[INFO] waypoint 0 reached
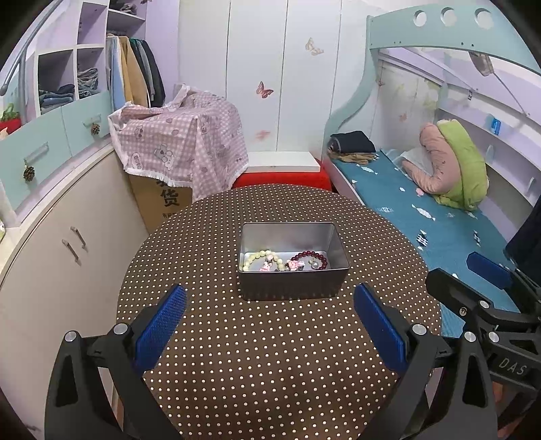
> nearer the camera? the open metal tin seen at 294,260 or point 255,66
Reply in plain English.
The closer one is the open metal tin seen at 294,260.
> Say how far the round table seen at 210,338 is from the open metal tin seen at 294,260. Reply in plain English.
I get 177 mm.
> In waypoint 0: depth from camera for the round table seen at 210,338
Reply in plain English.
Roughly 242 mm.
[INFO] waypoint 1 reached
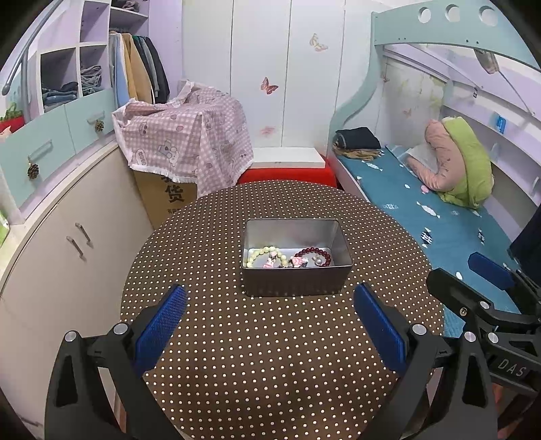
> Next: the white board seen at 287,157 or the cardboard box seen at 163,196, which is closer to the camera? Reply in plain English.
The nearer one is the cardboard box.
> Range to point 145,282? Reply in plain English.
Its depth is about 299 mm.
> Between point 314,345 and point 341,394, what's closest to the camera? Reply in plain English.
point 341,394
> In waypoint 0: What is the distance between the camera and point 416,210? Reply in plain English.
Its depth is about 986 mm.
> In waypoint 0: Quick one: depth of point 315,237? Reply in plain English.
Depth: 339 mm.
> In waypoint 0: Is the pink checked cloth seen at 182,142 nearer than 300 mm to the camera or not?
no
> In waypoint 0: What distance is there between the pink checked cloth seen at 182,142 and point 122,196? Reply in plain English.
Around 434 mm.
